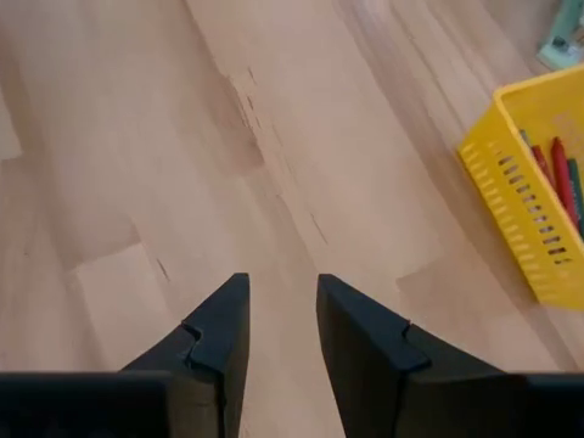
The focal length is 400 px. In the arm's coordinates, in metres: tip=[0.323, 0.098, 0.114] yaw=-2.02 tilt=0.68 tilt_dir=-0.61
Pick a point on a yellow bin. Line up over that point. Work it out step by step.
Yellow bin: pixel (578, 104)
Spot straight below the gripper: (239, 318)
Gap right in the picture ~ 0.248 m
Gap up in the picture ~ 0.156 m
Picture right, in the arm's axes = (cos(yaw), sin(yaw)) = (cos(-2.02), sin(-2.02)) = (-0.434, -0.901)
Picture up, in the arm's axes = (-sin(yaw), cos(yaw)) = (0.901, -0.434)
Move = gap right * picture right + gap up * picture up = 0.248 * (-0.434, -0.901) + 0.156 * (0.901, -0.434) = (0.033, -0.291) m
Target = tip + move = (0.323, 0.098) + (0.033, -0.291) = (0.356, -0.193) m
Length of the move = sqrt(0.033**2 + (-0.291)**2) = 0.293 m
Lined up to begin with (within 0.02 m)? 0.293 >= 0.02, so no
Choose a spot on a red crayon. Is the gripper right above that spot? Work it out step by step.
Red crayon: pixel (557, 152)
Spot straight below the gripper: (239, 318)
Gap right in the picture ~ 0.244 m
Gap up in the picture ~ 0.127 m
Picture right, in the arm's axes = (cos(yaw), sin(yaw)) = (cos(-2.02), sin(-2.02)) = (-0.434, -0.901)
Picture up, in the arm's axes = (-sin(yaw), cos(yaw)) = (0.901, -0.434)
Move = gap right * picture right + gap up * picture up = 0.244 * (-0.434, -0.901) + 0.127 * (0.901, -0.434) = (0.009, -0.275) m
Target = tip + move = (0.323, 0.098) + (0.009, -0.275) = (0.332, -0.177) m
Length of the move = sqrt(0.009**2 + (-0.275)**2) = 0.275 m
Lined up (within 0.02 m)? 0.275 >= 0.02, so no
